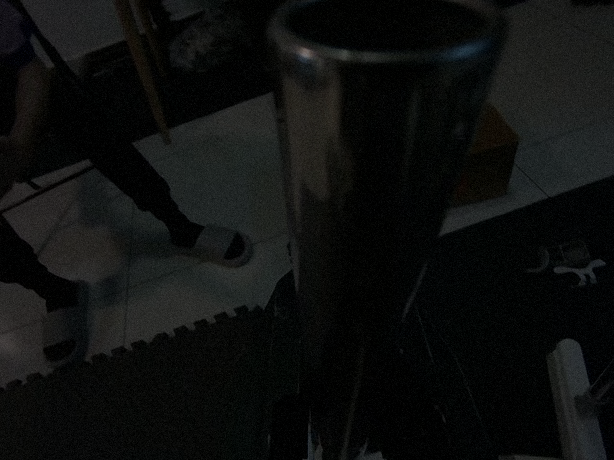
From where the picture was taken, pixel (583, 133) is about 96.7 cm away.
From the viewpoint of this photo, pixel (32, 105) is 69.0 cm away.
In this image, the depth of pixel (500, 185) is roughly 87.3 cm.
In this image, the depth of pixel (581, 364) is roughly 54.5 cm.
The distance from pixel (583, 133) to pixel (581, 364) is 67.8 cm.
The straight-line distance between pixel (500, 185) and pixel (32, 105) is 96.4 cm.
